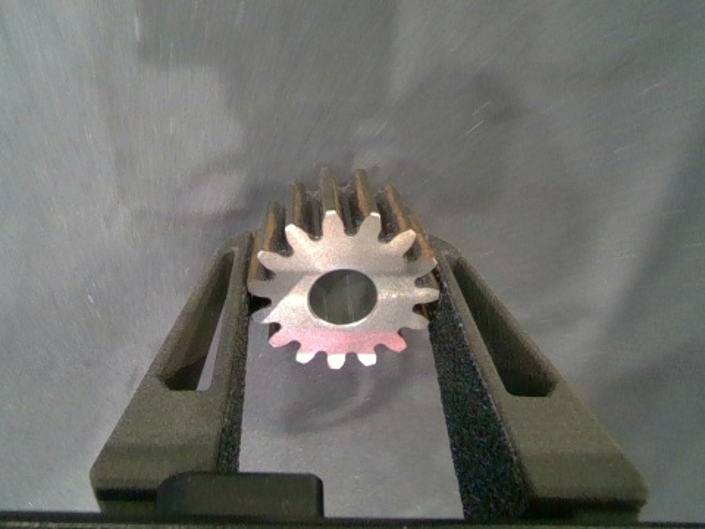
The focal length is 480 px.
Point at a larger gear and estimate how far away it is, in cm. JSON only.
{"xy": [342, 265], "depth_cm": 10.3}
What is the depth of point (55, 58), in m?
0.117
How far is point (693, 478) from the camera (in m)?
0.211
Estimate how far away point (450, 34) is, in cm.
11.9
